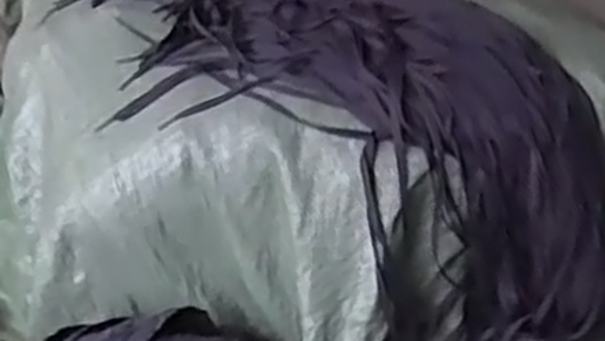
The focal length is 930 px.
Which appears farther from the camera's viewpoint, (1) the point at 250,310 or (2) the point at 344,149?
(1) the point at 250,310

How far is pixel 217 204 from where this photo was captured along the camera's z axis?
2.930 feet

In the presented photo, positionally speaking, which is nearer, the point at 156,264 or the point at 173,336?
the point at 173,336

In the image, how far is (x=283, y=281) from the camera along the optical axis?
0.926 m

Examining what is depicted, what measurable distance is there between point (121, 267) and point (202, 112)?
6.96 inches

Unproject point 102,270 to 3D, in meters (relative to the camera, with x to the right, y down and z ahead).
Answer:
(-0.202, 0.100, 0.933)

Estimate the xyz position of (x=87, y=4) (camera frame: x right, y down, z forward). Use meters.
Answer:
(-0.235, -0.181, 1.013)

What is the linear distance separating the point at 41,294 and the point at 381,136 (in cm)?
37.8

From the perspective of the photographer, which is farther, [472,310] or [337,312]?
[472,310]

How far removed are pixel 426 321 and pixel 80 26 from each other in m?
0.478

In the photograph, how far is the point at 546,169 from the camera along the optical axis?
89.8 centimetres

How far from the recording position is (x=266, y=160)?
2.900ft

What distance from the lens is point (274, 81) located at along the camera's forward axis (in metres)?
0.908

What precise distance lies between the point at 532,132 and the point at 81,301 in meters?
0.480

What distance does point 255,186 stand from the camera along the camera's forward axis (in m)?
0.897

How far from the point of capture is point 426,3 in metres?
1.016

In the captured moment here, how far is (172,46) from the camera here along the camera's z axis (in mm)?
963

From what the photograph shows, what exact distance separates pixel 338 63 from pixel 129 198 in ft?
0.790

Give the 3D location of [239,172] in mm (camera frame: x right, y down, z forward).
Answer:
(-60, 2, 890)

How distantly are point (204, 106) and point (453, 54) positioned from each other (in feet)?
0.818

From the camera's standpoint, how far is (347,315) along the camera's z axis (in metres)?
0.892
